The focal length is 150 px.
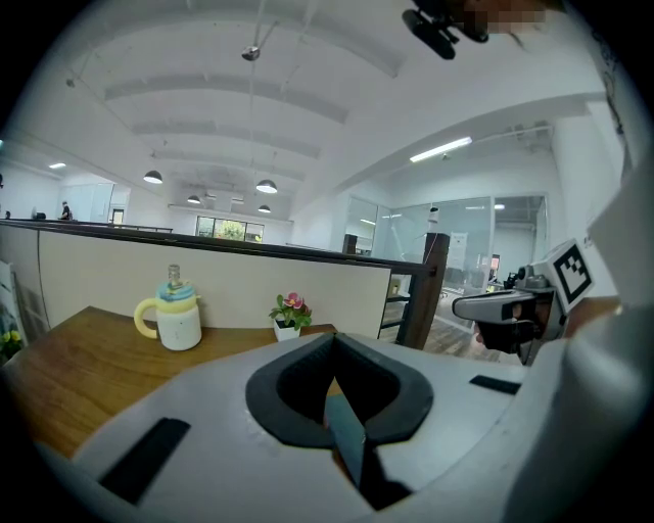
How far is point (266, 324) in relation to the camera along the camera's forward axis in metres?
0.48

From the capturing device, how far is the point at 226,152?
3.17m

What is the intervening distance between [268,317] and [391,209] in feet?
13.82

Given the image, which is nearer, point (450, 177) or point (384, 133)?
point (384, 133)

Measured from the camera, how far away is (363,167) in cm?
194.5

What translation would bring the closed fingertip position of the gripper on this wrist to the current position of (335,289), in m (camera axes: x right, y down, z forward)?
(0.009, 0.067, 0.478)

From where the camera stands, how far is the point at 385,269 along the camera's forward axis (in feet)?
2.28

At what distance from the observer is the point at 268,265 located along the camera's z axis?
18.56 inches

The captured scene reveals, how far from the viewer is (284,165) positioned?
3.96 meters

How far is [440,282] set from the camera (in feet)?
3.38

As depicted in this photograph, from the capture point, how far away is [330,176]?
2.93m

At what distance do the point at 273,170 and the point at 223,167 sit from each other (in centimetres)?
154.0

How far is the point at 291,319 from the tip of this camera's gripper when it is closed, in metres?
0.34

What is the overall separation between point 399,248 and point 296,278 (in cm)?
363.8

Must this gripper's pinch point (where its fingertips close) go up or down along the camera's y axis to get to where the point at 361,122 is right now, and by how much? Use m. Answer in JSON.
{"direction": "up", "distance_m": 2.301}

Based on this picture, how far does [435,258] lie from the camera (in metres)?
1.03

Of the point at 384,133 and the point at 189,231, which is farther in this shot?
the point at 189,231

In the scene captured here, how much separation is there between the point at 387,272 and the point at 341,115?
10.656ft

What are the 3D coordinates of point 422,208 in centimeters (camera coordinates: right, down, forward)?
(205.8, -112.3, 308.6)

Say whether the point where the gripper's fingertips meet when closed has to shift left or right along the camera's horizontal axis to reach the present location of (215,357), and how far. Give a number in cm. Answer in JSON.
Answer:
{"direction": "left", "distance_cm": 29.9}

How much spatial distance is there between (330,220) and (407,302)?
2.60 m

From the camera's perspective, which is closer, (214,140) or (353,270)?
(353,270)

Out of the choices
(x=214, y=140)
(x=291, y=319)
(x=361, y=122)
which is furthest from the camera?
(x=214, y=140)

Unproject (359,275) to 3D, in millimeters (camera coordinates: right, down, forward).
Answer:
(116, 70, 630)

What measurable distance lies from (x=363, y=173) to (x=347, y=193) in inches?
50.81

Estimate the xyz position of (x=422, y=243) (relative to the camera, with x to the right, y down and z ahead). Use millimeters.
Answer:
(2002, -328, 3080)

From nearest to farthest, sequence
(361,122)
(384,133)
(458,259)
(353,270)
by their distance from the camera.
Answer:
1. (353,270)
2. (384,133)
3. (361,122)
4. (458,259)
